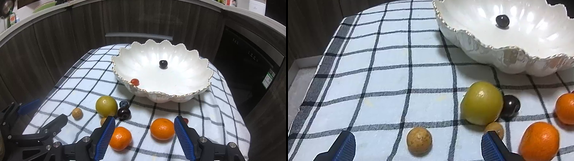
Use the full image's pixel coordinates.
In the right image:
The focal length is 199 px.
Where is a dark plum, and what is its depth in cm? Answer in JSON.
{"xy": [511, 105], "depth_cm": 20.6}
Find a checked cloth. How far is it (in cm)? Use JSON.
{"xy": [372, 62], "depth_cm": 30.4}
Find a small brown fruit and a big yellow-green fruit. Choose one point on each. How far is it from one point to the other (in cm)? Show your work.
Small brown fruit: pixel (419, 141), depth ≈ 18.1 cm
Big yellow-green fruit: pixel (482, 103), depth ≈ 18.9 cm
Offset across the image ≈ 7.1 cm
Depth offset = 18.9 − 18.1 = 0.8 cm
Distance = √(offset across the image² + depth offset²) = √(7.1² + 0.8²) = 7.1 cm
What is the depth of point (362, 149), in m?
0.195
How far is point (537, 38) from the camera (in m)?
0.331
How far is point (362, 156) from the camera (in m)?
0.189
